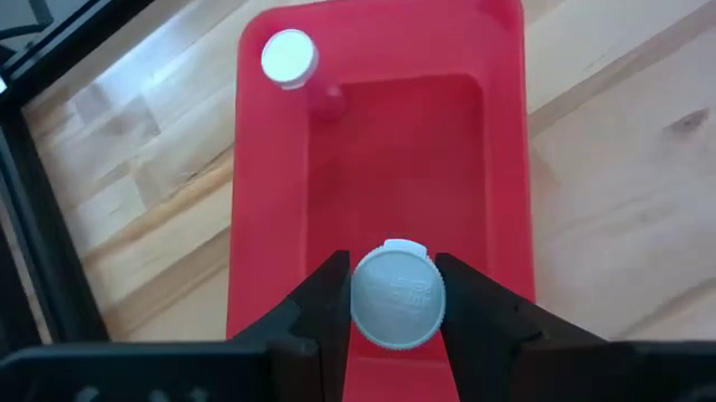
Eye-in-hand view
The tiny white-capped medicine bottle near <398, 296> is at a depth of four inches.
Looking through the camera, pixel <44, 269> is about ten inches away.
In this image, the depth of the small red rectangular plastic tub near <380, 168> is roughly nine inches.
